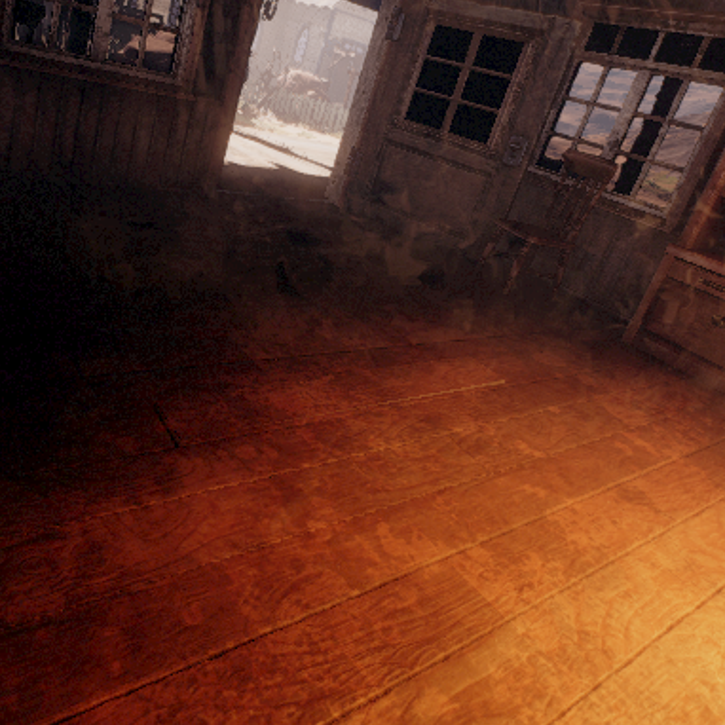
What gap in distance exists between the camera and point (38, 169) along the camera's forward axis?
4.12 meters

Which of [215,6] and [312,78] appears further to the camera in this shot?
[312,78]

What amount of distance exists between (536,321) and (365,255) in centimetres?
138

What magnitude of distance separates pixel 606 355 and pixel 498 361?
3.75ft

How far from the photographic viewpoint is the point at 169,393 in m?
2.39

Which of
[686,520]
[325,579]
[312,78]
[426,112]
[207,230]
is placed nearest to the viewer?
[325,579]

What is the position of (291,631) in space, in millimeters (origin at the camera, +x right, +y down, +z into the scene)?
(-200, 681, 1699)

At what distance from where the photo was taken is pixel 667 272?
474 cm

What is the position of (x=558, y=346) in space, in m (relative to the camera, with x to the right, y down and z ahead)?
(1.30, -0.15, 4.45)

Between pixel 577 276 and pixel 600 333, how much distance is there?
97cm

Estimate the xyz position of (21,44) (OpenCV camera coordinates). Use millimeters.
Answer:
(-2343, -2185, 3608)

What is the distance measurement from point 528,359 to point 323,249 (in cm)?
175

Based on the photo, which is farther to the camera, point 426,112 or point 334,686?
point 426,112

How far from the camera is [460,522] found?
7.72ft

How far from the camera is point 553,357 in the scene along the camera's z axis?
13.8 ft

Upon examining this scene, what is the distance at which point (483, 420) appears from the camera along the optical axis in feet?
10.2

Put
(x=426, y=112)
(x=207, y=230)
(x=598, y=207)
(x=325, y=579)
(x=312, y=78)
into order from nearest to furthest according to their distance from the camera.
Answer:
(x=325, y=579)
(x=207, y=230)
(x=598, y=207)
(x=426, y=112)
(x=312, y=78)

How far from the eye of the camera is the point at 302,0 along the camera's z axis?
29854 millimetres

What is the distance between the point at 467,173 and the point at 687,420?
109 inches

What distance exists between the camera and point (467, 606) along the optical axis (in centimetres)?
202

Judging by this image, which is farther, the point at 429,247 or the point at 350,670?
the point at 429,247

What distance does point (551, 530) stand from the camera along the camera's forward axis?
2513mm

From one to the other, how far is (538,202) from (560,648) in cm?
475
